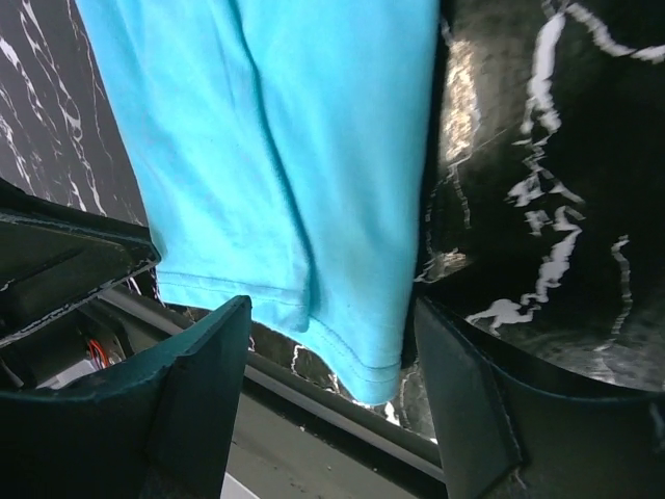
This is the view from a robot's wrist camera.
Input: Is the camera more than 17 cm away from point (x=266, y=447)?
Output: yes
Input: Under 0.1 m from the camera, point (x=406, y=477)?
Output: no
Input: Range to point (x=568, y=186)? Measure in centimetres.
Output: roughly 10.6 cm
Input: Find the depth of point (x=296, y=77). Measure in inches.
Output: roughly 5.4 in
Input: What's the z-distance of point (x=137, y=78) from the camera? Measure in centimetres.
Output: roughly 18.8 cm
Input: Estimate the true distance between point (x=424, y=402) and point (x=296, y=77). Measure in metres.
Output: roughly 0.138 m
